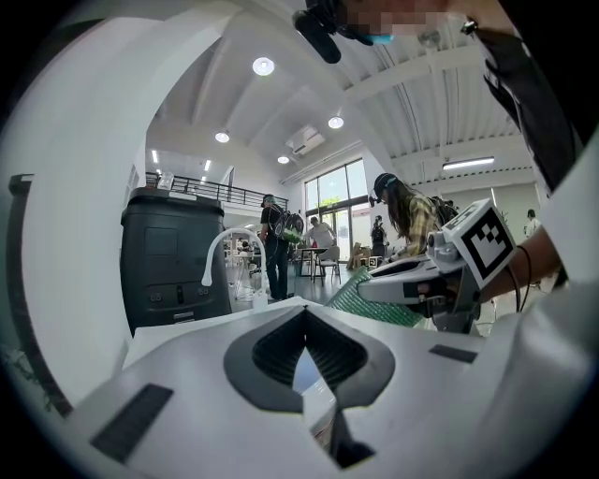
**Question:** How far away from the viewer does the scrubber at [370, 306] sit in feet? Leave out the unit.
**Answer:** 0.5

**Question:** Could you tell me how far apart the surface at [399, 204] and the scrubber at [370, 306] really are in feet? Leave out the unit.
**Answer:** 3.0

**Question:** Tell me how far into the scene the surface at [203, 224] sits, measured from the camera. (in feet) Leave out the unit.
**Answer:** 2.1

